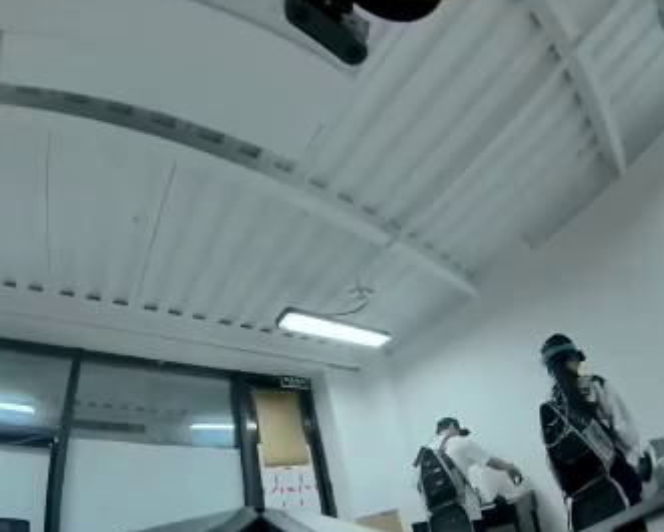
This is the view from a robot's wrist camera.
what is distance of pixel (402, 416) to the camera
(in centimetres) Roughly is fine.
323 centimeters
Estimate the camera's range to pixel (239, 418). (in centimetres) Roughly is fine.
254 centimeters
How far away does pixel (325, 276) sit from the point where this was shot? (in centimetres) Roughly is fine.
267 centimeters
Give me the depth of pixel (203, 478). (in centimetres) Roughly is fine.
192 centimeters
